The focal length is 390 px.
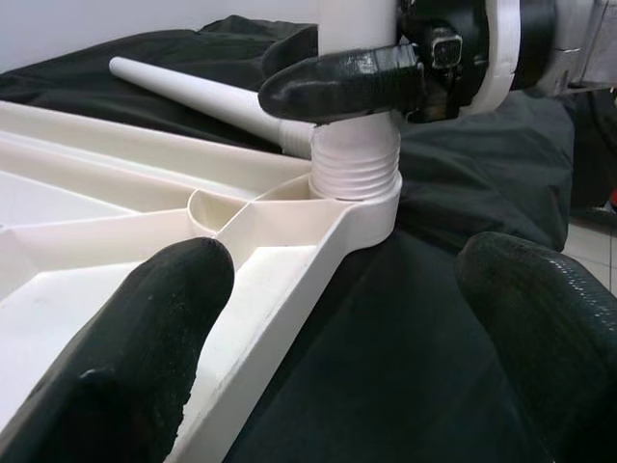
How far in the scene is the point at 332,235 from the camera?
18.8cm

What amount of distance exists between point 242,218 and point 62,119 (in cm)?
19.6

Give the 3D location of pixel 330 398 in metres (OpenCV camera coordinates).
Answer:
(0.007, 0.067, 0.154)

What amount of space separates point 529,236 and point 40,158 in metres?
0.314

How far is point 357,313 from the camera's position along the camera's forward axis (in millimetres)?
188

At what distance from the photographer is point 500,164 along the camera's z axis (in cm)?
28.2

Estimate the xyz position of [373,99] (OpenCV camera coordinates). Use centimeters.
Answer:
(2.7, -5.6, 16.9)

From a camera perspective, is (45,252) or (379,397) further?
(45,252)

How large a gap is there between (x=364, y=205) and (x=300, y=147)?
9.7cm

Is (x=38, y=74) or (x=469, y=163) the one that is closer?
(x=469, y=163)

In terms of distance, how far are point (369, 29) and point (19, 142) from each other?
11.31 inches

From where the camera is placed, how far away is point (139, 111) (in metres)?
0.359

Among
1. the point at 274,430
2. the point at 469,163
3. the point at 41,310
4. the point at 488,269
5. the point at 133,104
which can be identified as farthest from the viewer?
the point at 133,104

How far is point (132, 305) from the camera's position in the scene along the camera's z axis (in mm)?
65

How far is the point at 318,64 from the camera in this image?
0.531ft

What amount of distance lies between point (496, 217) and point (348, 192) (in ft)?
0.308

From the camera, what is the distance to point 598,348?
0.197 feet

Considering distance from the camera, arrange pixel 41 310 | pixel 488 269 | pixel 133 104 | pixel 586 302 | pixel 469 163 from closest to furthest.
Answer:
pixel 586 302 < pixel 488 269 < pixel 41 310 < pixel 469 163 < pixel 133 104

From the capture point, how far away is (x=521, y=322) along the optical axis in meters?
0.075

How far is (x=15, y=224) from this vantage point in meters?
0.232

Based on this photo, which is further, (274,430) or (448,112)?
(448,112)

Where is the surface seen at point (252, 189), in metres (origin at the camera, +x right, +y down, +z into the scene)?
(-0.038, -0.025, 0.250)
